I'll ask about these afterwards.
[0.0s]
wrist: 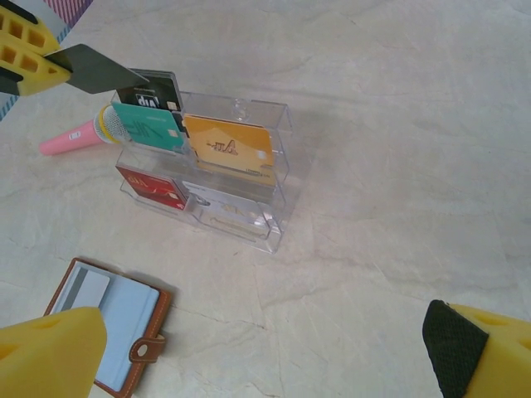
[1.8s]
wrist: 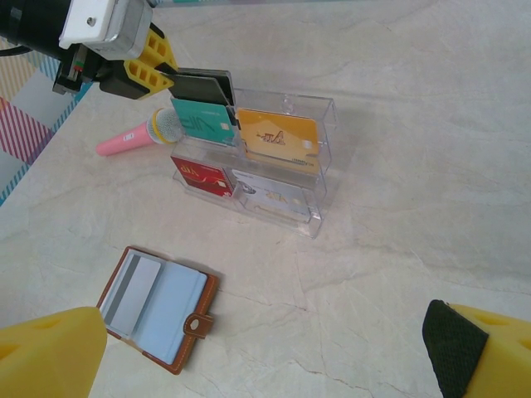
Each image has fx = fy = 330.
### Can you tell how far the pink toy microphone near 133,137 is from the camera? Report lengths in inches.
Approximately 19.4 inches

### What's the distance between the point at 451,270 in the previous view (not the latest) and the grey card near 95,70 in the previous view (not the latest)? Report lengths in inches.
Approximately 12.9 inches

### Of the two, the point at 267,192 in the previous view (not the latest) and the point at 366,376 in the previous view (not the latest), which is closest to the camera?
The point at 366,376 in the previous view (not the latest)

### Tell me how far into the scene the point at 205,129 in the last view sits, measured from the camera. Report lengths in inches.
Approximately 15.2 inches

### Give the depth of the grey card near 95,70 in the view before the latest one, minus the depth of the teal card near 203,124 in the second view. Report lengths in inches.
-4.8 inches

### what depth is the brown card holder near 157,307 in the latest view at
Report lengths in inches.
Approximately 14.4 inches

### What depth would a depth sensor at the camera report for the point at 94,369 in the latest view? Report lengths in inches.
Approximately 3.5 inches

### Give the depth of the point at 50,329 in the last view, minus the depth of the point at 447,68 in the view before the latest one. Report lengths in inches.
-10.1 inches

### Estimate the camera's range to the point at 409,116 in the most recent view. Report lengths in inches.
Approximately 14.0 inches

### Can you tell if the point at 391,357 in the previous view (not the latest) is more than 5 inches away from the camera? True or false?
True

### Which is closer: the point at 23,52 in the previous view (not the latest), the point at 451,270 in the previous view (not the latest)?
The point at 23,52 in the previous view (not the latest)

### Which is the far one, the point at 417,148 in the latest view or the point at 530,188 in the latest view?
The point at 417,148 in the latest view

